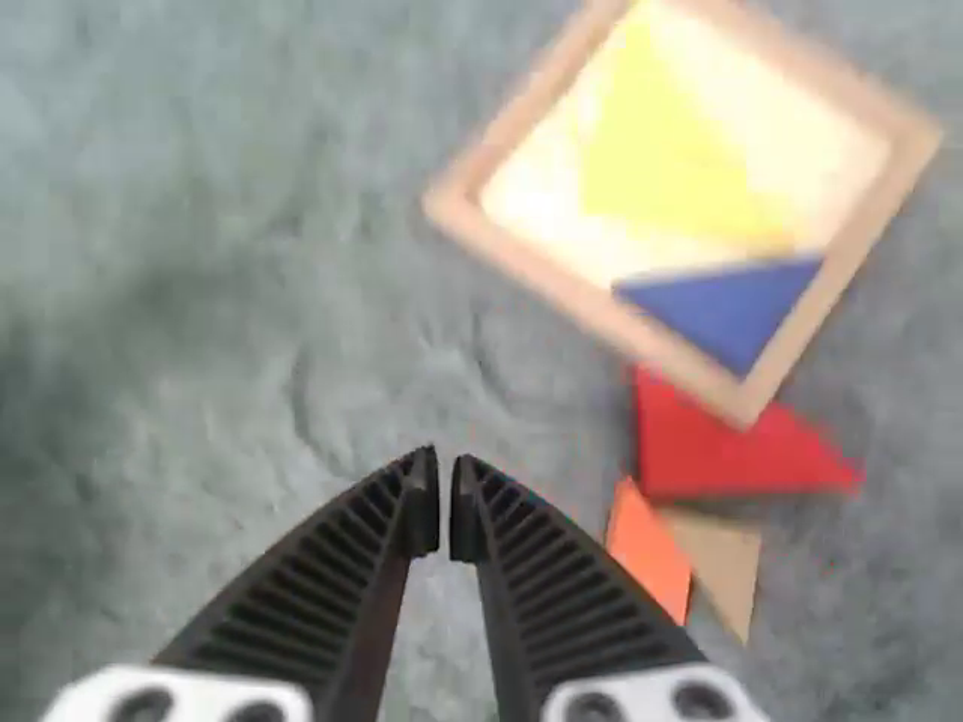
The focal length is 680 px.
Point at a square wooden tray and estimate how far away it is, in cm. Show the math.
Pixel: (497, 227)
Opposite edges: (532, 70), (848, 283)
Apparent span = sqrt((848 - 532)^2 + (283 - 70)^2) = 381 px
Real span: about 12.8 cm
Distance from the camera = focal length * real span / apparent span = 680 * 12.8 / 381 = 22.8 cm
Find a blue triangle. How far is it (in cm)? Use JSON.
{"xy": [729, 310], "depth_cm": 22.3}
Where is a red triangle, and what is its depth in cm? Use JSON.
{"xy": [723, 445], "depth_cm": 21.0}
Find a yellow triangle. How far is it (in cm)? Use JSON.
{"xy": [677, 149], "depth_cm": 23.1}
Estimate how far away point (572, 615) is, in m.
0.089
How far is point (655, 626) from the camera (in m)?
0.086
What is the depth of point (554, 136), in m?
0.231
